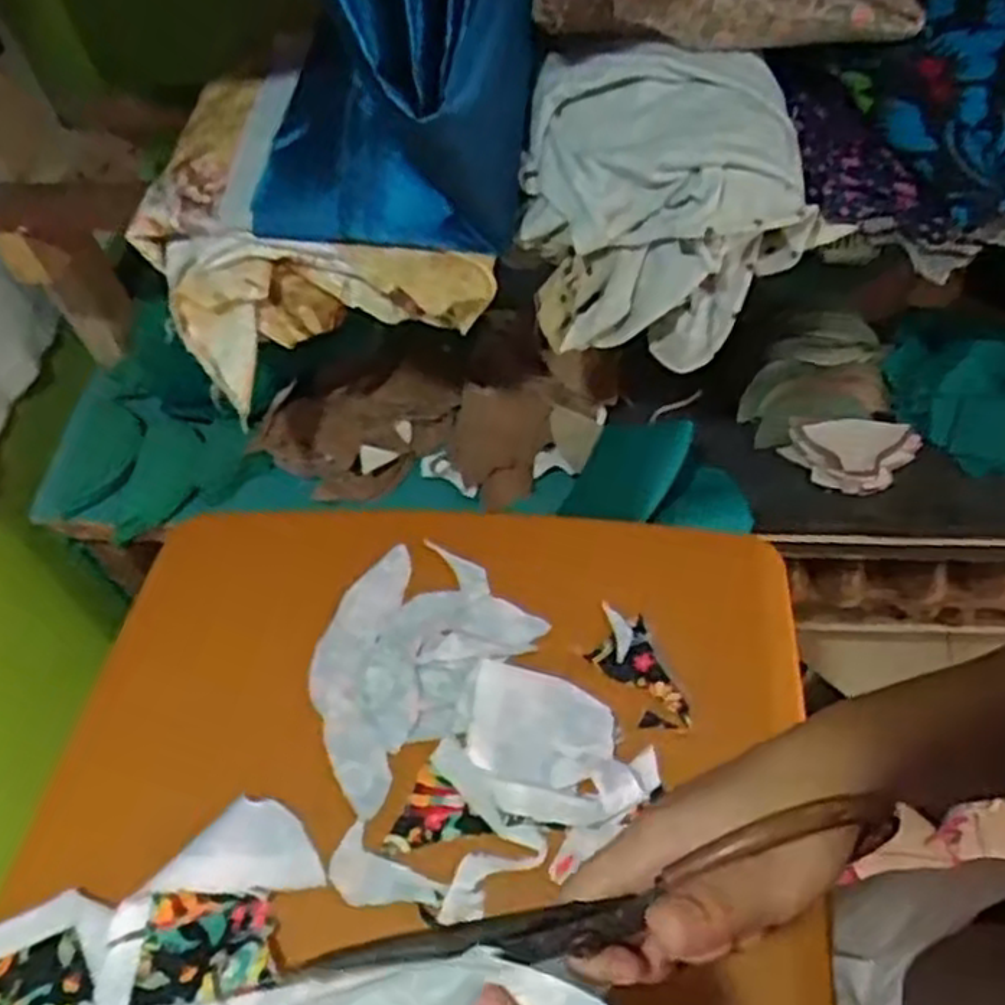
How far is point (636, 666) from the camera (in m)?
0.62
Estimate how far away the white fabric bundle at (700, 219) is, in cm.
64.8
